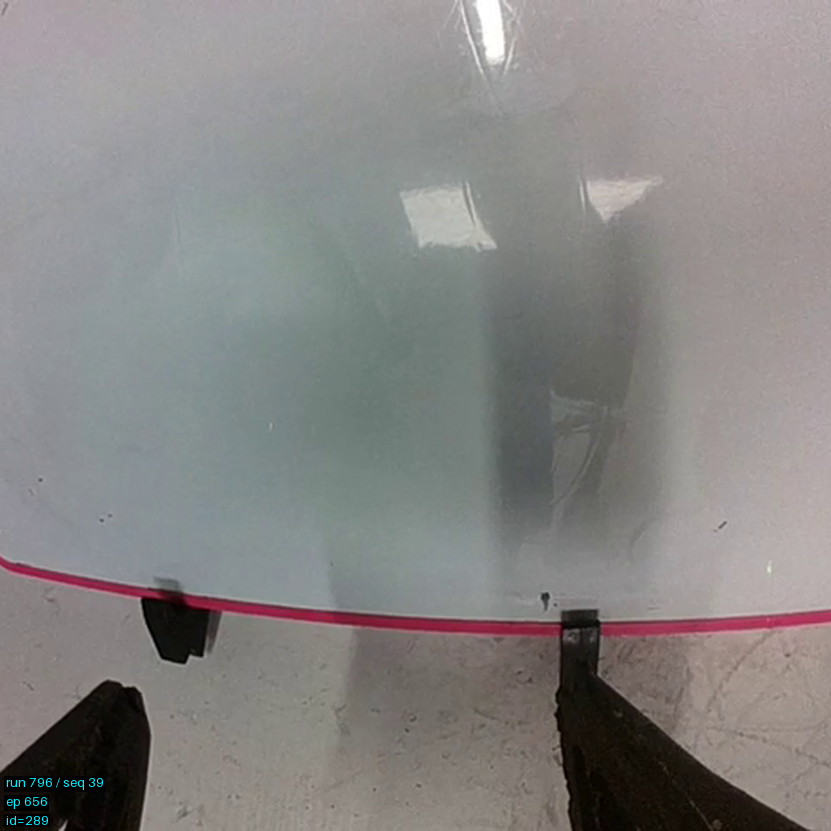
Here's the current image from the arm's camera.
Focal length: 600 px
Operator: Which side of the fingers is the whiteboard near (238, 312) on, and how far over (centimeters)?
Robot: left by 3.3
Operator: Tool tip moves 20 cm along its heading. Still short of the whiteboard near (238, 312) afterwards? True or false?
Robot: false
